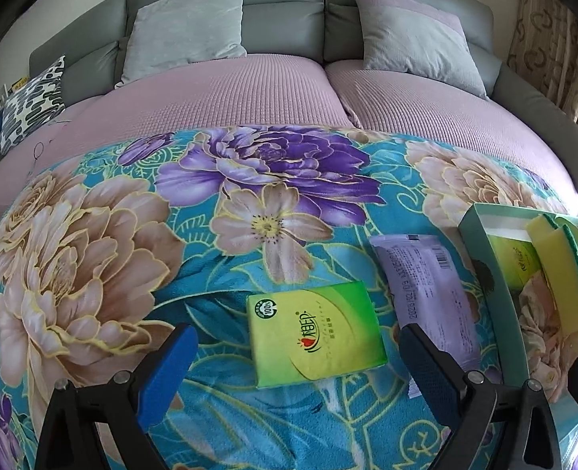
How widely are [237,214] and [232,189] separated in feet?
0.10

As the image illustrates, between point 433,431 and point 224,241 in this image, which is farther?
point 224,241

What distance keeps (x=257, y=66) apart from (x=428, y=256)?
52.9 centimetres

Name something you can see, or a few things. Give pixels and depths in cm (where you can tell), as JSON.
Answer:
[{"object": "patterned pillow", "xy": [30, 100]}, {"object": "floral blanket", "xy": [97, 241], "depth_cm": 16.4}, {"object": "purple wet-wipe packet", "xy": [425, 289], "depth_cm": 12.4}, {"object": "pink-covered sofa seat", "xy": [226, 97], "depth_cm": 33.3}, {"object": "green tissue pack", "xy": [318, 334], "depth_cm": 10.6}]

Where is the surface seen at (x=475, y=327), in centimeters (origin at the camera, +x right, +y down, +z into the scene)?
(12.7, 6.0, 12.3)

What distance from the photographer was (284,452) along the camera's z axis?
3.43 inches

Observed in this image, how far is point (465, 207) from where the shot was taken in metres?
0.19

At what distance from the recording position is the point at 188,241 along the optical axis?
0.17 m

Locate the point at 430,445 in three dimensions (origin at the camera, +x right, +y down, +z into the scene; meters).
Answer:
(0.080, 0.116, 0.082)

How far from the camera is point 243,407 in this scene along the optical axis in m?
0.10

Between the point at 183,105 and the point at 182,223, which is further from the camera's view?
the point at 183,105

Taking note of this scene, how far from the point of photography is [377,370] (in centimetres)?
11.4

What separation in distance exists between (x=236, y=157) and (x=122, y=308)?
0.16m

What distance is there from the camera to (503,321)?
0.359 feet

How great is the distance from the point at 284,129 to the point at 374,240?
0.17 m

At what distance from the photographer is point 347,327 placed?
0.355ft

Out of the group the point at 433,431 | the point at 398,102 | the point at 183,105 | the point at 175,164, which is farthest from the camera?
the point at 398,102

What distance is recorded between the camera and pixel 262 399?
0.341ft
